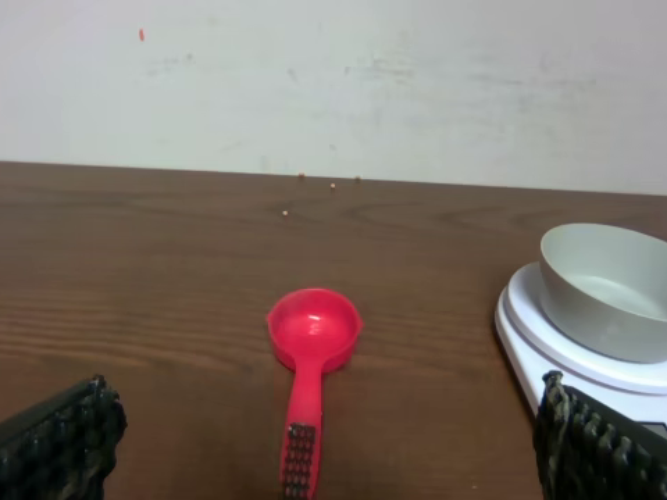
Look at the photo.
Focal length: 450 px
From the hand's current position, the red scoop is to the left.
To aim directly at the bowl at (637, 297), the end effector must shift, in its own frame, down.
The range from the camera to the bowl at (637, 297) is 34.5 cm.
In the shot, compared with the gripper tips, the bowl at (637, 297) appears higher.
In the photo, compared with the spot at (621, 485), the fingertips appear higher.
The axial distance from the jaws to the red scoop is 20.5 cm.
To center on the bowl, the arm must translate right.
